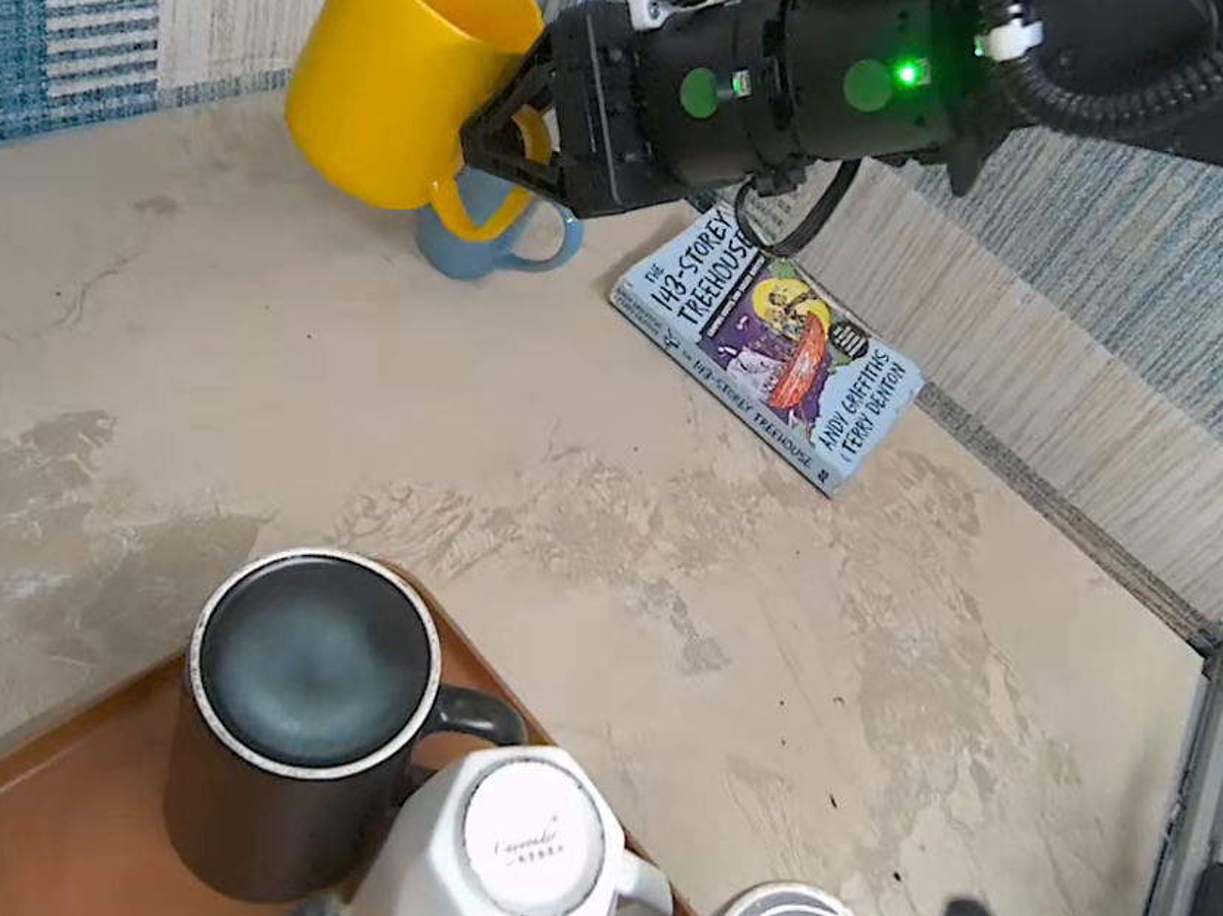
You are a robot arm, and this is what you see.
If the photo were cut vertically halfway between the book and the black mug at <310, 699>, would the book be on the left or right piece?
right
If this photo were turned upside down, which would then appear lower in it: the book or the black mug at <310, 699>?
the book
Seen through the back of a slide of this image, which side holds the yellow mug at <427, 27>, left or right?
right
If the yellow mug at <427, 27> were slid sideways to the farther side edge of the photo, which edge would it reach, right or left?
right
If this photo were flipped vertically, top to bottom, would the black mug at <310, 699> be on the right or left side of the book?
left
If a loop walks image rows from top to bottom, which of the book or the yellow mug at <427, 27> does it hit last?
the book
